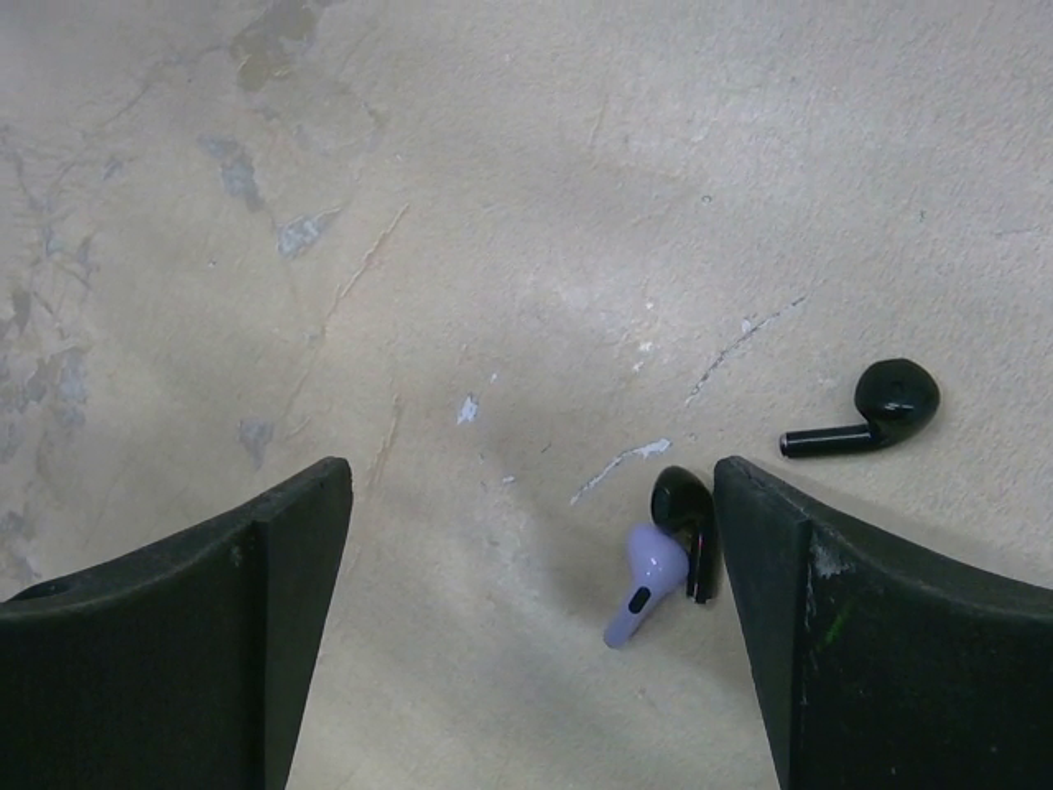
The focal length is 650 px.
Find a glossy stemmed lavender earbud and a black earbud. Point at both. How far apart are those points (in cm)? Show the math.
Glossy stemmed lavender earbud: pixel (655, 555), depth ≈ 15.5 cm
Black earbud: pixel (681, 501), depth ≈ 15.2 cm
Difference in the image plane ≈ 1.5 cm
Depth difference = 15.5 - 15.2 = 0.3 cm
Straight-line distance = sqrt(difference in the image plane^2 + depth difference^2) = sqrt(1.5^2 + 0.3^2) = 1.5 cm
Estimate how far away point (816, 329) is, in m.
0.145
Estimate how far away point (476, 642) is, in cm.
18.2
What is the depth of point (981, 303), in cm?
13.2
